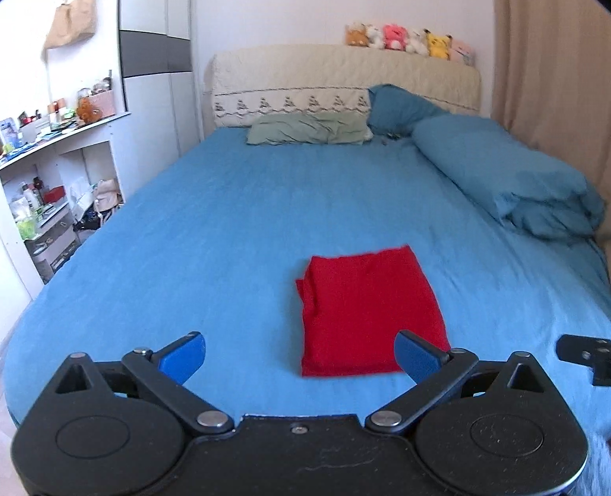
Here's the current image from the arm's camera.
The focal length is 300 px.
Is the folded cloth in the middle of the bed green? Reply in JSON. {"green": false, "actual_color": "red"}
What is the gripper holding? The gripper isn't holding anything.
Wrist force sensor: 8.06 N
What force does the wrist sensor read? 8.06 N
Is the camera more than 300mm away from the red garment at (366, 309)? Answer yes or no. yes
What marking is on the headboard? It has a band of small dark motifs running across it.
